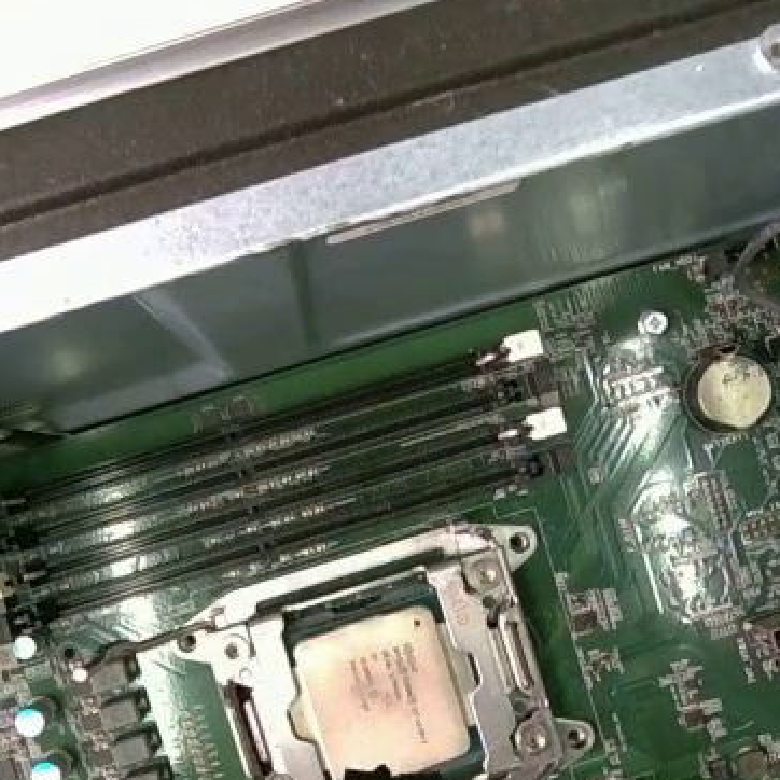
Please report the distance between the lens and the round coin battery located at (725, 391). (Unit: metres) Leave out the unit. 0.227
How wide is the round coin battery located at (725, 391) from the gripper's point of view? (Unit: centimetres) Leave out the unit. 2.4
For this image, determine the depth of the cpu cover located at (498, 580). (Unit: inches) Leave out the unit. 8.9
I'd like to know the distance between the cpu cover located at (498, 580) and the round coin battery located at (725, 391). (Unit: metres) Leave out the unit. 0.079
